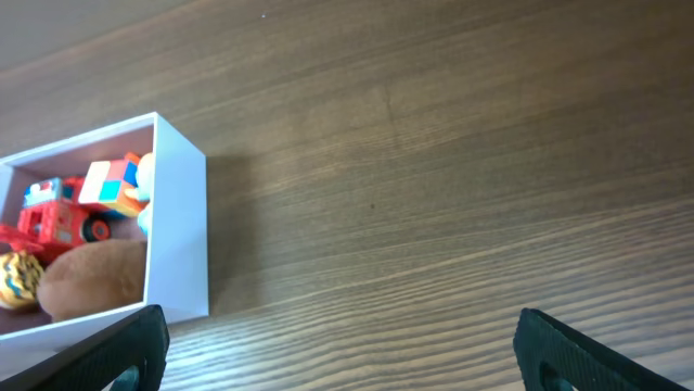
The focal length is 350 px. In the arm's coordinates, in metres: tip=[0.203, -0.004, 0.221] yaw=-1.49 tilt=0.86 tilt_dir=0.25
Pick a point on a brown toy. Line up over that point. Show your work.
Brown toy: at (92, 280)
Going straight down, the gripper lands at: (393, 341)
Error right in the image ≈ -0.254 m
Error up in the image ≈ 0.044 m
Image right, in the arm's axes = (cos(yaw), sin(yaw)) = (cos(-1.49), sin(-1.49)) = (0.081, -0.997)
Image up, in the arm's axes = (-sin(yaw), cos(yaw)) = (0.997, 0.081)
Move = error right · image right + error up · image up = -0.254 · (0.081, -0.997) + 0.044 · (0.997, 0.081) = (0.023, 0.257) m
Goal = tip + move = (0.203, -0.004) + (0.023, 0.257) = (0.226, 0.253) m
Length of the move = √(0.023² + 0.257²) = 0.258 m
Lined up already (within 0.02 m)? 0.258 ≥ 0.02, so no
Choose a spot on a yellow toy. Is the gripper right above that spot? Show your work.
Yellow toy: at (23, 270)
Going straight down, the gripper lands at: (393, 341)
Error right in the image ≈ -0.339 m
Error up in the image ≈ 0.056 m
Image right, in the arm's axes = (cos(yaw), sin(yaw)) = (cos(-1.49), sin(-1.49)) = (0.081, -0.997)
Image up, in the arm's axes = (-sin(yaw), cos(yaw)) = (0.997, 0.081)
Move = error right · image right + error up · image up = -0.339 · (0.081, -0.997) + 0.056 · (0.997, 0.081) = (0.028, 0.343) m
Goal = tip + move = (0.203, -0.004) + (0.028, 0.343) = (0.231, 0.339) m
Length of the move = √(0.028² + 0.343²) = 0.344 m
Lined up (within 0.02 m)? 0.344 ≥ 0.02, so no
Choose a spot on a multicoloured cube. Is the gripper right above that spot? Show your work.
Multicoloured cube: at (110, 178)
Going straight down, the gripper lands at: (393, 341)
Error right in the image ≈ -0.298 m
Error up in the image ≈ 0.160 m
Image right, in the arm's axes = (cos(yaw), sin(yaw)) = (cos(-1.49), sin(-1.49)) = (0.081, -0.997)
Image up, in the arm's axes = (-sin(yaw), cos(yaw)) = (0.997, 0.081)
Move = error right · image right + error up · image up = -0.298 · (0.081, -0.997) + 0.160 · (0.997, 0.081) = (0.135, 0.310) m
Goal = tip + move = (0.203, -0.004) + (0.135, 0.310) = (0.338, 0.306) m
Length of the move = √(0.135² + 0.310²) = 0.338 m
Lined up (within 0.02 m)? 0.338 ≥ 0.02, so no
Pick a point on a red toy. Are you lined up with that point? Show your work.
Red toy: at (59, 226)
Going straight down, the gripper lands at: (393, 341)
Error right in the image ≈ -0.331 m
Error up in the image ≈ 0.103 m
Image right, in the arm's axes = (cos(yaw), sin(yaw)) = (cos(-1.49), sin(-1.49)) = (0.081, -0.997)
Image up, in the arm's axes = (-sin(yaw), cos(yaw)) = (0.997, 0.081)
Move = error right · image right + error up · image up = -0.331 · (0.081, -0.997) + 0.103 · (0.997, 0.081) = (0.076, 0.338) m
Goal = tip + move = (0.203, -0.004) + (0.076, 0.338) = (0.279, 0.334) m
Length of the move = √(0.076² + 0.338²) = 0.346 m
Lined up (within 0.02 m)? 0.346 ≥ 0.02, so no
